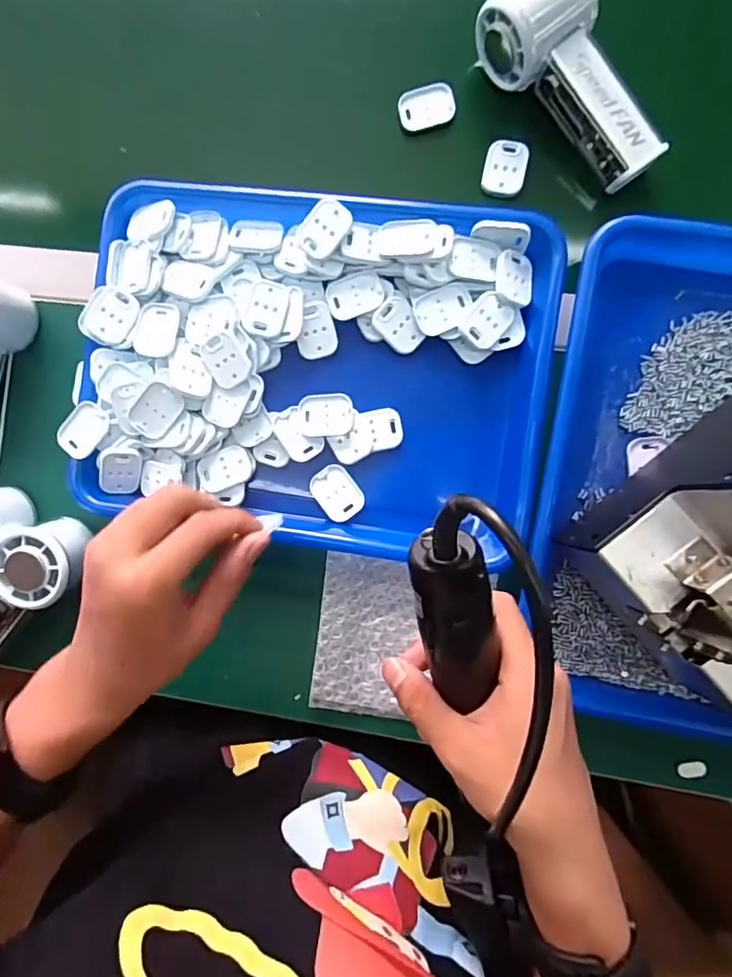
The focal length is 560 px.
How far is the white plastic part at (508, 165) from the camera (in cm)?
41.1
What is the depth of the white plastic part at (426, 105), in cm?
41.8
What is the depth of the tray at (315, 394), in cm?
40.7
